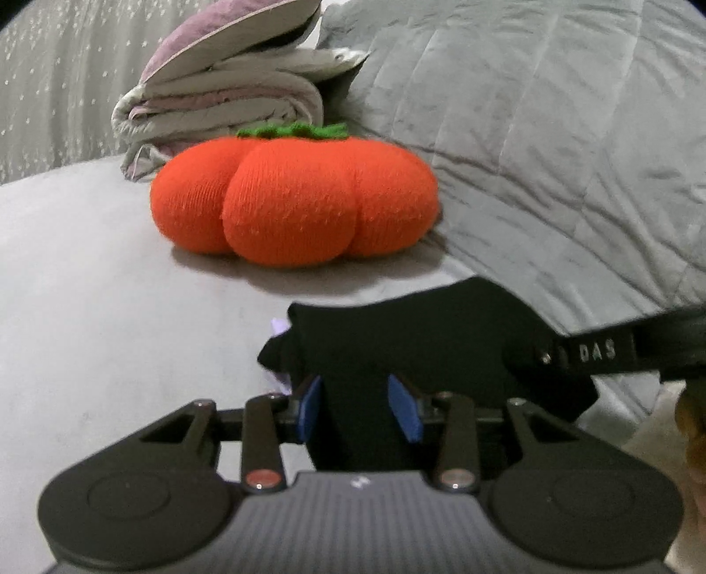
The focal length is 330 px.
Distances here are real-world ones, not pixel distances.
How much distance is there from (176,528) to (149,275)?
0.332 m

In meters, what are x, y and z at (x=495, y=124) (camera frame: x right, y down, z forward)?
(0.194, -0.259, 0.394)

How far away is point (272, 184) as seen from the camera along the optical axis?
0.266m

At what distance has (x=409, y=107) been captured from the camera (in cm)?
55.1

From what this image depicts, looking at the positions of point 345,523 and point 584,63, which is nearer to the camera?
point 345,523

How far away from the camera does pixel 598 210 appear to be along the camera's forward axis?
0.281 m

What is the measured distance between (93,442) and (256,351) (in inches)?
5.60

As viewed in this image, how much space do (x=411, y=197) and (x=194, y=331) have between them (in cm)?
24.0

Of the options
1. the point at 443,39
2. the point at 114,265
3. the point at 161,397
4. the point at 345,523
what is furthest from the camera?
the point at 443,39

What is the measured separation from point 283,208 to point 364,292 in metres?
0.114

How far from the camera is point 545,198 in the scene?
34.4 cm

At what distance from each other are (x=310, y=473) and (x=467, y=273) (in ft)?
1.097

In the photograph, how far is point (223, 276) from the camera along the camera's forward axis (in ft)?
1.038

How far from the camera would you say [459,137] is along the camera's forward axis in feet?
1.495

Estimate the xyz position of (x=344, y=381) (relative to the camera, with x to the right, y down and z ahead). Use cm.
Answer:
(-0.8, 3.7, 15.8)

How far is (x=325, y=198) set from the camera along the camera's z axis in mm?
281

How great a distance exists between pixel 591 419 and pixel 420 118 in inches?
21.51

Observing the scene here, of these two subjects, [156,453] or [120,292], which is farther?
[120,292]

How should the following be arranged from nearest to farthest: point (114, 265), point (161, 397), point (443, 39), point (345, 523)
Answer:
point (345, 523), point (161, 397), point (114, 265), point (443, 39)

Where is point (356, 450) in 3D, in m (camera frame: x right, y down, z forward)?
(-0.002, 0.063, 0.134)

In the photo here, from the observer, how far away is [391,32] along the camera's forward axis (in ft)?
2.031

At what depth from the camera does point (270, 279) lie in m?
0.323
